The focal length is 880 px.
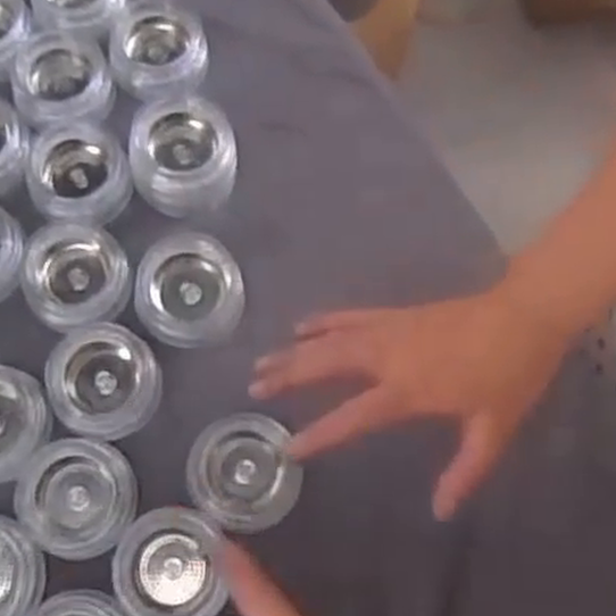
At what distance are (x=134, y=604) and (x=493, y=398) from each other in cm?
21.8

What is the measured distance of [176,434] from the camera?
51.4 cm

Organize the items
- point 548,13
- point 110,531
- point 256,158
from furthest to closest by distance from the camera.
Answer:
point 548,13 → point 256,158 → point 110,531

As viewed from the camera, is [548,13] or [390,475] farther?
[548,13]

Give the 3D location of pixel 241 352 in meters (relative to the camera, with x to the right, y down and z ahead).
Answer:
(-0.040, 0.027, 0.527)

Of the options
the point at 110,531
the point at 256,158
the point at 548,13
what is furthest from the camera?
the point at 548,13

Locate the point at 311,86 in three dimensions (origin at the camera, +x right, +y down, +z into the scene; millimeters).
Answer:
(2, -144, 564)

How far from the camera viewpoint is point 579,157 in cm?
121.9

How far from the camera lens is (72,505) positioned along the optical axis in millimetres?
490

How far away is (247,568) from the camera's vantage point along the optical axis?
40.1cm

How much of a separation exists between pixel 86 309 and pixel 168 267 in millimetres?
54

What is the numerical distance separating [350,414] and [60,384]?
171 millimetres

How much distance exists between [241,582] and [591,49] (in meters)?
1.146

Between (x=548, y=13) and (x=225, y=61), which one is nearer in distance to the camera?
(x=225, y=61)

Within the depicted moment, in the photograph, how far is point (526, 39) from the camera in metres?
1.308

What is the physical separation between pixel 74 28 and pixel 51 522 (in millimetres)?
301

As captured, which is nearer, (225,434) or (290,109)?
(225,434)

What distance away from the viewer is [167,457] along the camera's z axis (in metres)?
0.509

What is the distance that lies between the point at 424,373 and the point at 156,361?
0.167m

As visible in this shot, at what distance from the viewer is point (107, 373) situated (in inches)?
19.91

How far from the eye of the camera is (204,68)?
1.824 feet

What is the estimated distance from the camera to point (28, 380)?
498 millimetres

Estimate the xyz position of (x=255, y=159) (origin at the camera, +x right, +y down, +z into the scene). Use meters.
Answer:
(-0.034, -0.094, 0.549)
